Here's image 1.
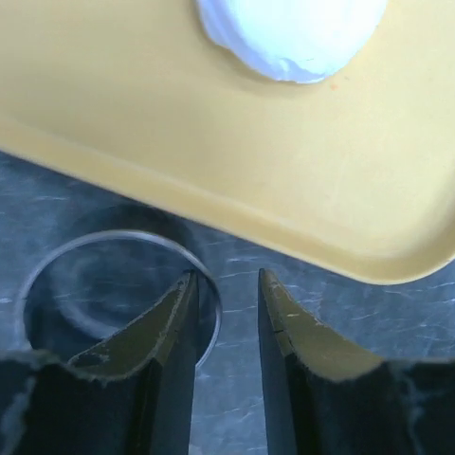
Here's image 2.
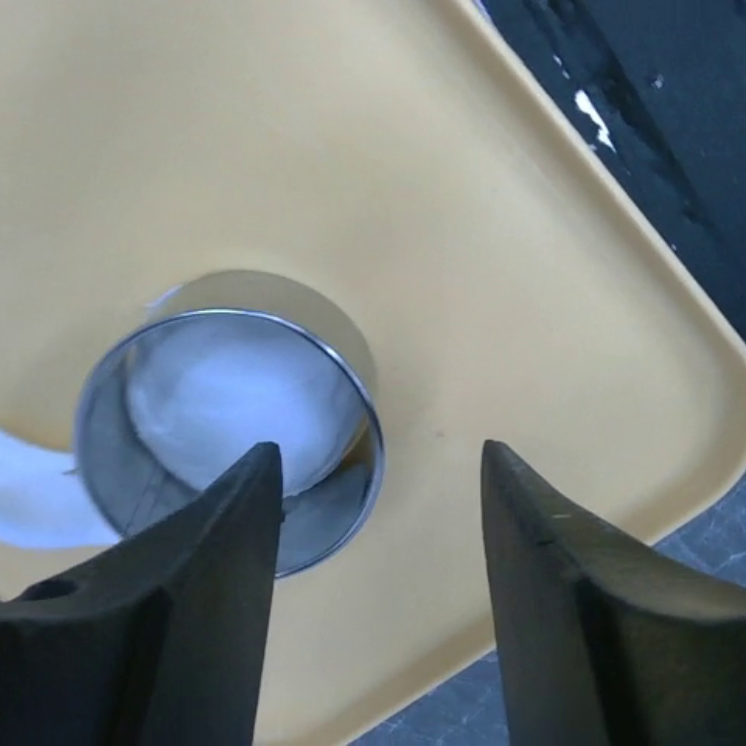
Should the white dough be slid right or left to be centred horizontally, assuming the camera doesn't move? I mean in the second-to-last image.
left

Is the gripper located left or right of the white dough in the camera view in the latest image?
right

